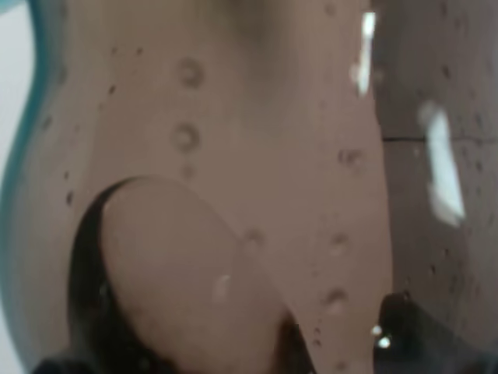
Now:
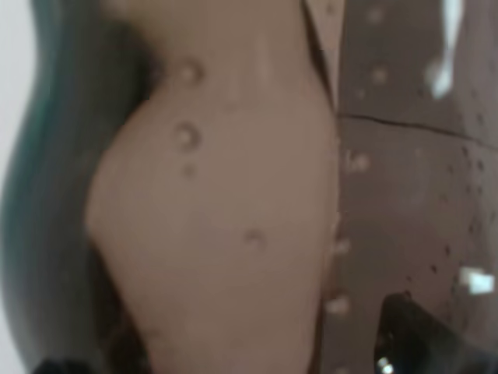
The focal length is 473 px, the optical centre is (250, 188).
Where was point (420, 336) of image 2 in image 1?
on the gripper
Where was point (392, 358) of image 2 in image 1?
on the gripper
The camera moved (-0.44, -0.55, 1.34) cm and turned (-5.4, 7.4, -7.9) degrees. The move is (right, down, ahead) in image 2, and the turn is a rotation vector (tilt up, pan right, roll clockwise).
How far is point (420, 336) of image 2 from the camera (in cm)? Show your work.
Same point in image 1: it moves with the camera, so can't triangulate
Depth by eye ≈ 9.4 cm
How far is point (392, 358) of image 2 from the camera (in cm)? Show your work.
Same point in image 1: it moves with the camera, so can't triangulate
Depth by eye ≈ 10.6 cm
